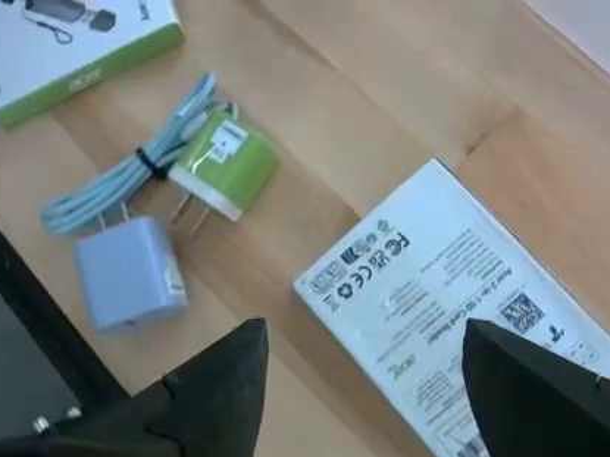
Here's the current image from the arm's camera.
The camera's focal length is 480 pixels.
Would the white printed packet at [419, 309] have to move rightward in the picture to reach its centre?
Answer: No
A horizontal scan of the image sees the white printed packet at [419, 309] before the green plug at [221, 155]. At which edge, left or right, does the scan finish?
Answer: Left
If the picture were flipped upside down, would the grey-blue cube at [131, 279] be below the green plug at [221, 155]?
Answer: No
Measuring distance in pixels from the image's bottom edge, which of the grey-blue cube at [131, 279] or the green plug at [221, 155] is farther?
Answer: The green plug
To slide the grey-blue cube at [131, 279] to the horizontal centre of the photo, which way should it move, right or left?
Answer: Right
